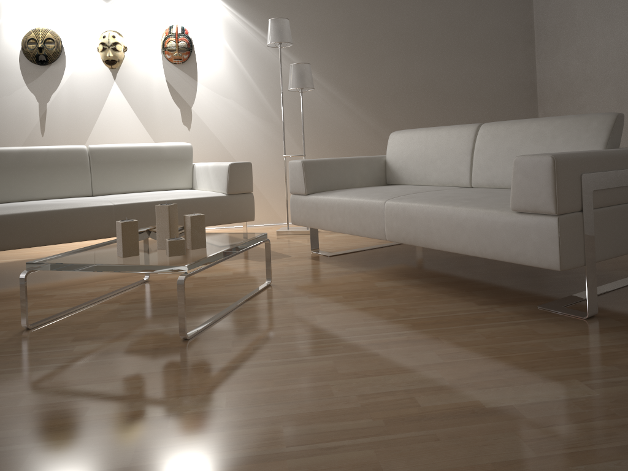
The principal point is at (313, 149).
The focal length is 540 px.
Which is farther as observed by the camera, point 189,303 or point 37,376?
point 189,303

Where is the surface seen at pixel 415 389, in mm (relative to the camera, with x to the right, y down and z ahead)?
(261, 617, 1383)

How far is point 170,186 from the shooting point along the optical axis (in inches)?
151

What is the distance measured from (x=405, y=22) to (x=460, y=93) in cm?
83

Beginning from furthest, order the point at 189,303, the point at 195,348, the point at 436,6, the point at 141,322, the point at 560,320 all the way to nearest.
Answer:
1. the point at 436,6
2. the point at 189,303
3. the point at 141,322
4. the point at 560,320
5. the point at 195,348

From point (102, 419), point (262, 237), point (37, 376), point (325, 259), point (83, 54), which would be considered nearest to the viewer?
point (102, 419)

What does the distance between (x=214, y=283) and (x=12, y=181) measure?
1587 millimetres

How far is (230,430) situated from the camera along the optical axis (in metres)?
1.22

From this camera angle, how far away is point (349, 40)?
481 centimetres

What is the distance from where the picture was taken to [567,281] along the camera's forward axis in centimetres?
237

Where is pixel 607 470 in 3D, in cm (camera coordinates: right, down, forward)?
(55, 60, 101)

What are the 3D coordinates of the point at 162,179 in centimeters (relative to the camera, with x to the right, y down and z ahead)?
(-107, 21, 381)

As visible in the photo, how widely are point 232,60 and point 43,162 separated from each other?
181 centimetres

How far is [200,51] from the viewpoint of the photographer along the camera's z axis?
462cm

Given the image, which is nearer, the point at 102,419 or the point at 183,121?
the point at 102,419

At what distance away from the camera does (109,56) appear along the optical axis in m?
4.39

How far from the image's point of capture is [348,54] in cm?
480

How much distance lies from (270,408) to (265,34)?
378 cm

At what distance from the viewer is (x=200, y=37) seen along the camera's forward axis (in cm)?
462

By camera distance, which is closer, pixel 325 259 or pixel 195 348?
pixel 195 348

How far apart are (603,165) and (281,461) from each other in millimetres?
1512

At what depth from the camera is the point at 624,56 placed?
3899 millimetres

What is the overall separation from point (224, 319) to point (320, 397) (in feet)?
2.55
